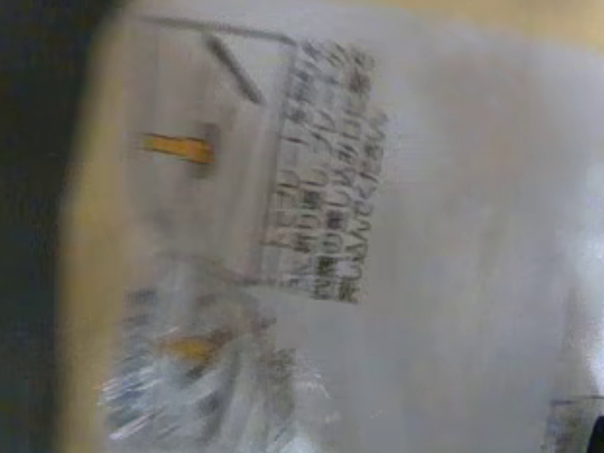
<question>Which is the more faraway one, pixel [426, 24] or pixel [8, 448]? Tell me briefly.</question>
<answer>In this photo, of pixel [426, 24] and pixel [8, 448], the more distant one is pixel [8, 448].</answer>
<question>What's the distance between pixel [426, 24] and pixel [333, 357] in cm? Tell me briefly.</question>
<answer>The direct distance between pixel [426, 24] and pixel [333, 357] works out to 5.8 centimeters.</answer>
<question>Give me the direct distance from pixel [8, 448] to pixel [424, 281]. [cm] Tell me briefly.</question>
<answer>The Euclidean distance from pixel [8, 448] to pixel [424, 281] measures 9.0 centimeters.</answer>
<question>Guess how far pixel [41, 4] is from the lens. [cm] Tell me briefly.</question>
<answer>Relative to the camera, pixel [41, 4] sits at a depth of 11.7 centimeters.</answer>
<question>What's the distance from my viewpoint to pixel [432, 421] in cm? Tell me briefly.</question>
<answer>The depth of pixel [432, 421] is 11.0 centimeters.</answer>
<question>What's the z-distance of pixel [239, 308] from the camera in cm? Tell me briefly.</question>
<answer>Pixel [239, 308] lies at roughly 10.8 centimeters from the camera.</answer>
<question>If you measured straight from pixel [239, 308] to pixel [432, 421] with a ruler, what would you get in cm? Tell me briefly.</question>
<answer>The vector from pixel [239, 308] to pixel [432, 421] has a length of 3.9 centimeters.</answer>
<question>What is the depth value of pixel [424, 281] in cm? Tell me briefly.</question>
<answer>Relative to the camera, pixel [424, 281] sits at a depth of 10.7 centimeters.</answer>
